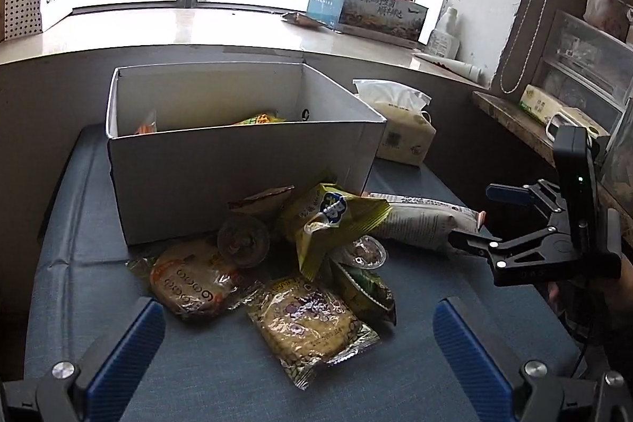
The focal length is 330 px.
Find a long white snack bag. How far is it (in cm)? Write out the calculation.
Pixel: (424, 220)
Edge pixels: (419, 247), (429, 198)
Size in the image = sqrt((429 - 419)**2 + (247 - 198)**2) = 50 px
Actual size ~ 5.8 cm
Depth = focal length * actual size / size in the image = 330 * 5.8 / 50 = 38.3 cm
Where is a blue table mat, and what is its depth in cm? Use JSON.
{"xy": [254, 411], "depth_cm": 20.2}
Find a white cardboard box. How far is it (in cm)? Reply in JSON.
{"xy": [249, 162], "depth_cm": 30.0}
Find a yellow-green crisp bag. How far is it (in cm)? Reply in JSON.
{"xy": [326, 220], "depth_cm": 28.2}
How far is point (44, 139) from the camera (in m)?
0.427
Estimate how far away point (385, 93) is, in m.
0.502
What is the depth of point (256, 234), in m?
0.295
